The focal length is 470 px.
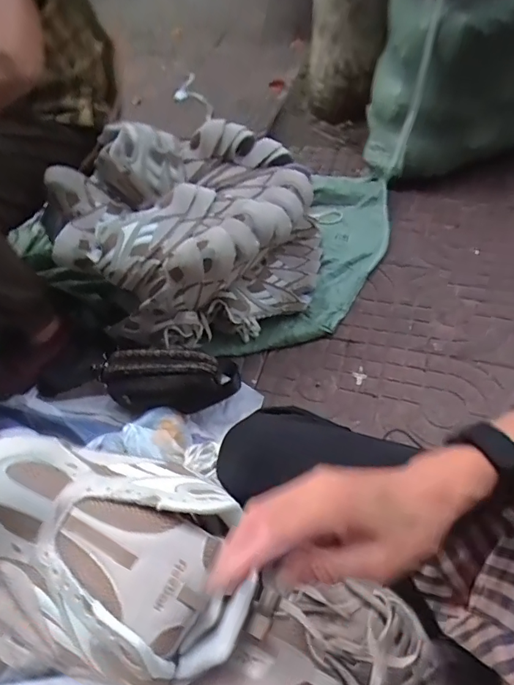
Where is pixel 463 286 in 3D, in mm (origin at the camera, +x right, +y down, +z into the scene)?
(462, -125, 1044)

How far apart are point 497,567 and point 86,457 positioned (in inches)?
13.95

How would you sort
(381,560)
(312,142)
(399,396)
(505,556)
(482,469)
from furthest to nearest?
(312,142) → (399,396) → (505,556) → (482,469) → (381,560)

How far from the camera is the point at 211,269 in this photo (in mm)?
813

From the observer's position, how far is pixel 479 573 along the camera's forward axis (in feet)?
1.24

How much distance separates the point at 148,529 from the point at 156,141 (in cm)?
76.4

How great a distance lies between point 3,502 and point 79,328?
2.542 ft

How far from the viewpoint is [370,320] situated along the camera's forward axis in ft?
3.40

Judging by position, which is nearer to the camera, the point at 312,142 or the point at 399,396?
the point at 399,396

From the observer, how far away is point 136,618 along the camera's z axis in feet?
1.14

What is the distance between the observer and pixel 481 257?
3.603ft

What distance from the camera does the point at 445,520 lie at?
274 millimetres

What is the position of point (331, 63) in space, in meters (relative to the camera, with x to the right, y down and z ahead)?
(0.214, -0.797, 1.334)

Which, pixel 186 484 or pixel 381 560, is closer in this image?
pixel 381 560

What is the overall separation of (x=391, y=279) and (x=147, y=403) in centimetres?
61.1

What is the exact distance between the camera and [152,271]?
84.9cm

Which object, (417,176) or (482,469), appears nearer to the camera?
(482,469)

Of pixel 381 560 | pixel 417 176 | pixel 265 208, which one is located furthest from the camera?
pixel 417 176

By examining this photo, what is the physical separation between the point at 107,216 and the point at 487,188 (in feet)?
3.18

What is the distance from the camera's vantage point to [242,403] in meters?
0.98

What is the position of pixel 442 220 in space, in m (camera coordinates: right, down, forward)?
(0.451, -0.296, 1.132)

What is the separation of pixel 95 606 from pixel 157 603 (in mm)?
44

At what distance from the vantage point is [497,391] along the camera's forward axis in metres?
0.90
